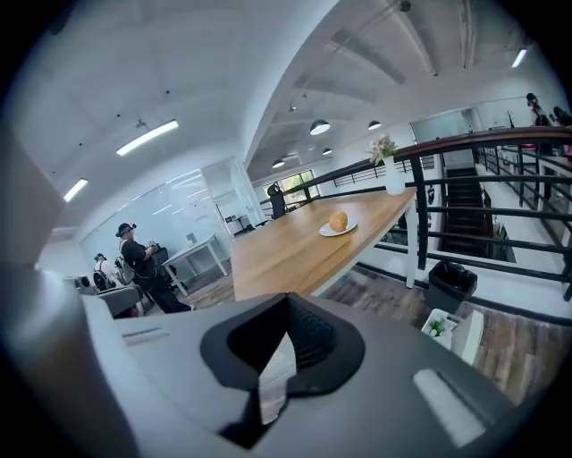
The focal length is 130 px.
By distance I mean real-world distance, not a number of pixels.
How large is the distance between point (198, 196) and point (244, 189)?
1182 millimetres

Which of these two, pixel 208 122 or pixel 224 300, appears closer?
pixel 224 300

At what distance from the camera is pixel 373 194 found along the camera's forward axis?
0.794 meters

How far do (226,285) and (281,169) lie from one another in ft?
16.495

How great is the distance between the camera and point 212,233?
308.2 centimetres

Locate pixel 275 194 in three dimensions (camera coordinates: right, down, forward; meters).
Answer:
(-0.166, -0.509, 2.019)

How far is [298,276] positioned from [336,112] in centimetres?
558.6

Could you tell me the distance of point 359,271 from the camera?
1241 millimetres

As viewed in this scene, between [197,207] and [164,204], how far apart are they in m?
0.886

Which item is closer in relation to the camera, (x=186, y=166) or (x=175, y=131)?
(x=175, y=131)

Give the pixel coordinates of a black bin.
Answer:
(445, 284)

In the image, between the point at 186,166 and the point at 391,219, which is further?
the point at 186,166

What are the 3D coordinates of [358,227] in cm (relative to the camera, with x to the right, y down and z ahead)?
(27.0, 0.0, 46.8)

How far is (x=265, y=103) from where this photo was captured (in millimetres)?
1378

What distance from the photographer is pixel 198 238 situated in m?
2.945

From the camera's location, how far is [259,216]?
11.439 feet

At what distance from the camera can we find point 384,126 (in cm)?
340.4

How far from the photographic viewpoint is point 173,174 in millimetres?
2586

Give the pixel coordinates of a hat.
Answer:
[124, 229]
